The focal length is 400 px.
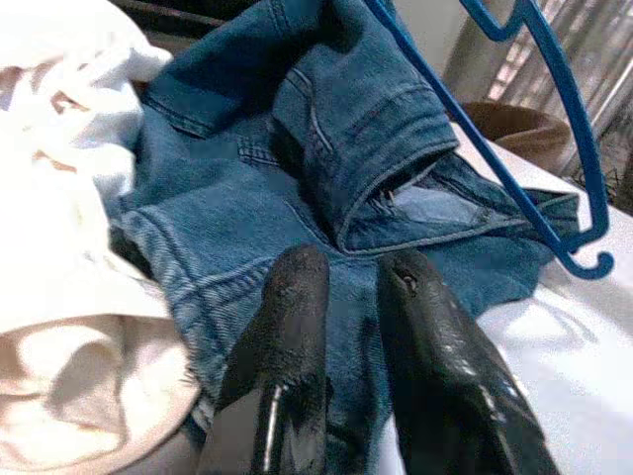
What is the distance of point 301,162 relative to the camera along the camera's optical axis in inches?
8.45

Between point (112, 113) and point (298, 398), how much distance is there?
0.564ft

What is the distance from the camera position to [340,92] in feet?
0.61

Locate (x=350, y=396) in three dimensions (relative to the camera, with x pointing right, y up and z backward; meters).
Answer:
(0.008, -0.041, -0.103)

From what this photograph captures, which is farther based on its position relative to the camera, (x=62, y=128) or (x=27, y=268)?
(x=62, y=128)

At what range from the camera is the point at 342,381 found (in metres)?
0.10

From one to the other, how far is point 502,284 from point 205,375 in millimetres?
170

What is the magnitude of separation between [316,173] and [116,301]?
0.368ft

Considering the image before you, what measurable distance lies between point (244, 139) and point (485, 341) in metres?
0.21

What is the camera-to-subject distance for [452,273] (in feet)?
0.68

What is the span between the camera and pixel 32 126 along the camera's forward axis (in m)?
0.16

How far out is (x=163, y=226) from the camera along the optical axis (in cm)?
12.6

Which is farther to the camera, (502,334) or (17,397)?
(502,334)

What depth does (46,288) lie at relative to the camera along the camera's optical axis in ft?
0.33

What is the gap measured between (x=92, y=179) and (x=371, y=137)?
0.11 meters

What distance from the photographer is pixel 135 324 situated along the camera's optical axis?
11.4 cm

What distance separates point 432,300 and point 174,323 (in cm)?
7.7

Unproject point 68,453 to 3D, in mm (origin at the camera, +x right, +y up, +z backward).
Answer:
(-63, -54, -100)

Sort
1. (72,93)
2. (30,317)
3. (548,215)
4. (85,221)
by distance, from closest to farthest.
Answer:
(30,317) → (85,221) → (72,93) → (548,215)

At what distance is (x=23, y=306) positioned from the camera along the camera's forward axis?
93 mm

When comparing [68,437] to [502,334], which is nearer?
[68,437]

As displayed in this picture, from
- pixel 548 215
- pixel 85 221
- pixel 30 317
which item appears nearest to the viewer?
pixel 30 317

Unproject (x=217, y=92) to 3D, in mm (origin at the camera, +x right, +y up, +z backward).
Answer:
(-65, 90, -252)
